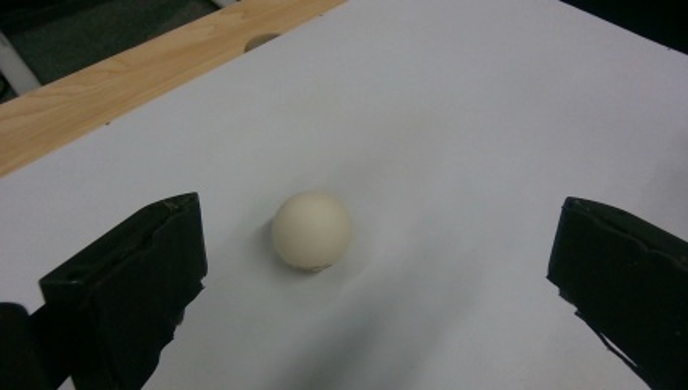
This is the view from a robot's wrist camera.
teleop here, will the white ball at [312, 229] fit between the pads at 8.1 cm open? Yes or no?
Yes

